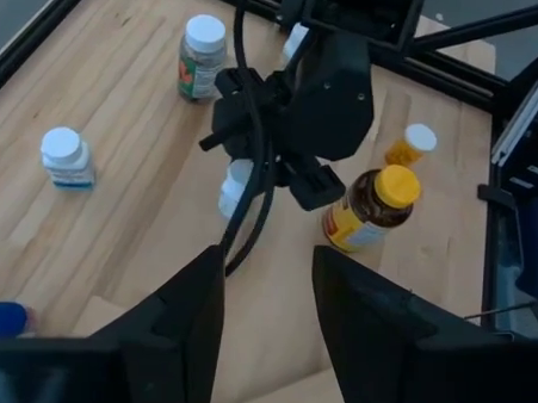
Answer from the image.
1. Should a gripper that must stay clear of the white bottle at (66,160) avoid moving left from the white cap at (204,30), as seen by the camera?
yes
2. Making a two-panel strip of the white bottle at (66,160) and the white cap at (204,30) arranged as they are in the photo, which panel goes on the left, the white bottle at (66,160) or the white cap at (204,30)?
the white bottle
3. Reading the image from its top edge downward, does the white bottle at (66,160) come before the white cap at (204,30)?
no
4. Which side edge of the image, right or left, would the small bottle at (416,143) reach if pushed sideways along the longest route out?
left
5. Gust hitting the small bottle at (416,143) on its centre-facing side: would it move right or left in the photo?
right
